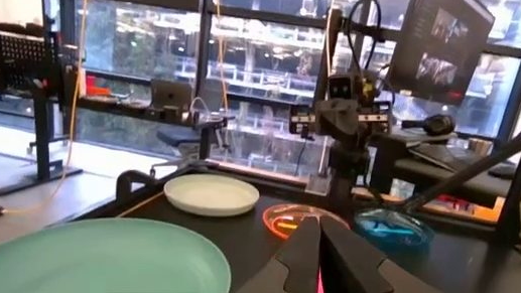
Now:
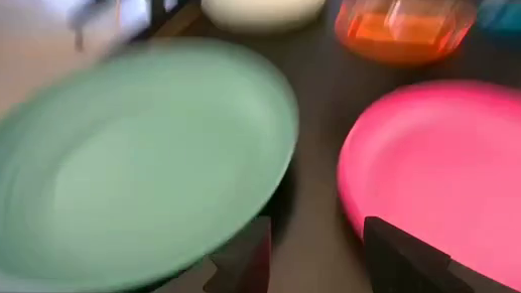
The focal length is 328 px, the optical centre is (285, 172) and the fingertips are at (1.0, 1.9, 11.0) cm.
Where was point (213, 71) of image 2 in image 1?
[165, 237]
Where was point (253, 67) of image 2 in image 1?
[199, 237]
